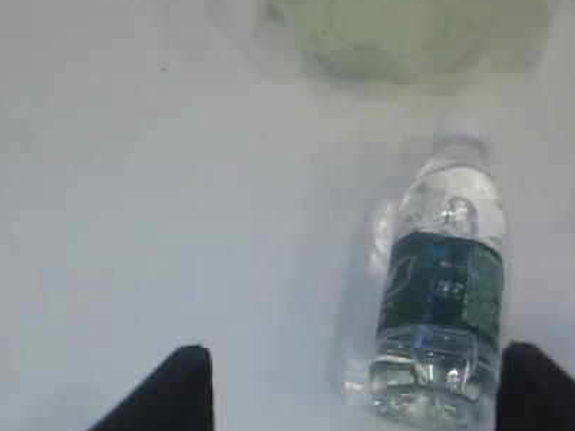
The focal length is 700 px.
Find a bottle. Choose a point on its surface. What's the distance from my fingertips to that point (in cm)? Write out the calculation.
Where the fingertips would meet: pixel (354, 396), depth ≈ 12.0 cm
Bottle: pixel (435, 368), depth ≈ 31.5 cm
Ahead = object depth - fingertip depth = 31.5 - 12.0 = 19.5 cm
Right of the fingertips ≈ 4.0 cm
Down from the fingertips ≈ 3.9 cm
Straight-line distance = √(ahead² + right² + down²) = √(19.5² + 4.0² + 3.9²) = 20.3 cm
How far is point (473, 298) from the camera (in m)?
0.333
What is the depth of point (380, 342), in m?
0.335
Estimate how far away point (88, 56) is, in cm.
47.7
